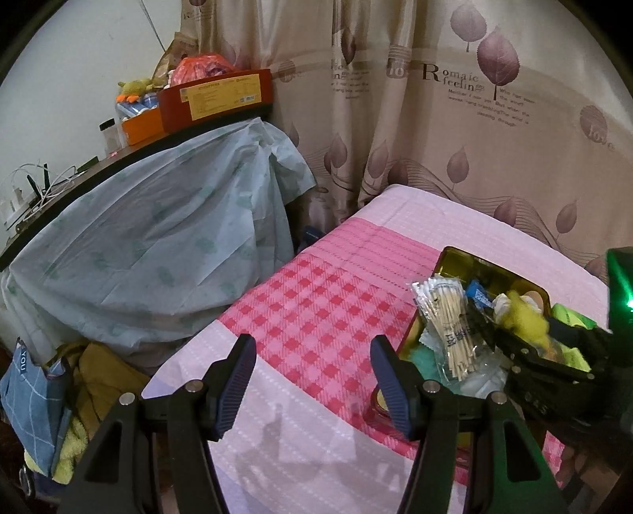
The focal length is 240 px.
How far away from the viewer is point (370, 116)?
487 millimetres

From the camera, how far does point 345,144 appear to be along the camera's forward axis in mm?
517

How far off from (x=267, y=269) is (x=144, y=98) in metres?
0.816

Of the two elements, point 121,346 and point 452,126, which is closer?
point 452,126

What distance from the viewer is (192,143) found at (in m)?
0.508

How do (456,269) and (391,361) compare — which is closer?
(391,361)

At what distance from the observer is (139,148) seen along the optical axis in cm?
42.9

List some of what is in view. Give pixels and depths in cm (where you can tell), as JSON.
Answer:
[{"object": "pink checked cloth", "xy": [317, 316], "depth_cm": 28.4}, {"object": "pale plastic cover", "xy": [158, 244], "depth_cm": 55.9}, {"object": "red box", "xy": [222, 94], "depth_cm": 50.2}, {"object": "blue cloth bag", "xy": [27, 399]}, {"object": "leaf-patterned curtain", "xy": [455, 131], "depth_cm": 39.1}]

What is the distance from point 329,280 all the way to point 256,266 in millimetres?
477

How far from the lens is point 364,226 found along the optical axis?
0.415 meters

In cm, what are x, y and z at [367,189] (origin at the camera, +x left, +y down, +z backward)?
(-13.0, -19.1, -53.7)

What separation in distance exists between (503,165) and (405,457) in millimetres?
543

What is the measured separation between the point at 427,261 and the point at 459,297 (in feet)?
0.492

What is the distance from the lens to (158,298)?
0.584 m

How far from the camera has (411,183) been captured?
547mm

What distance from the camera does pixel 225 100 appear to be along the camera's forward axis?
20.51 inches

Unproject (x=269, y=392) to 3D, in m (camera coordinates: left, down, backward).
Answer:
(0.042, 0.121, -0.217)

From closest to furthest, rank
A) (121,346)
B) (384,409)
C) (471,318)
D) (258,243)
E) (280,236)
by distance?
(384,409) < (471,318) < (121,346) < (258,243) < (280,236)
